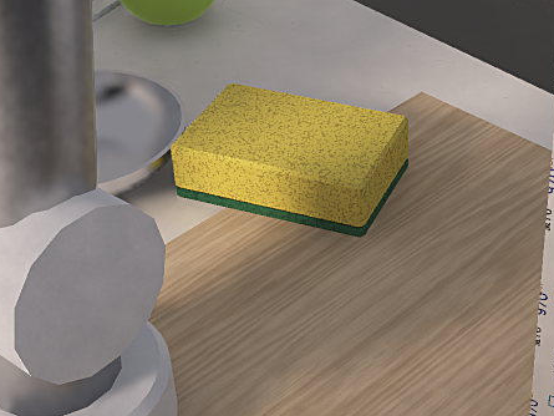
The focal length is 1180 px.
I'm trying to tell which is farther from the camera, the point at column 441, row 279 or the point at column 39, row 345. point at column 441, row 279
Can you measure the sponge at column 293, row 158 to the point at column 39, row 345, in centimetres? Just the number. 22.8
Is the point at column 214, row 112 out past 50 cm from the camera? yes
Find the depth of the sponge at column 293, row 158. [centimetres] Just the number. 63.8
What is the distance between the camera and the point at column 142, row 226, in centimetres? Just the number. 46.5
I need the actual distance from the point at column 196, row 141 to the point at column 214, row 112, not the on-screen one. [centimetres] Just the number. 3.0
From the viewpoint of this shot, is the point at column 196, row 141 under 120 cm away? yes
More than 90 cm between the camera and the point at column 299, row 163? no
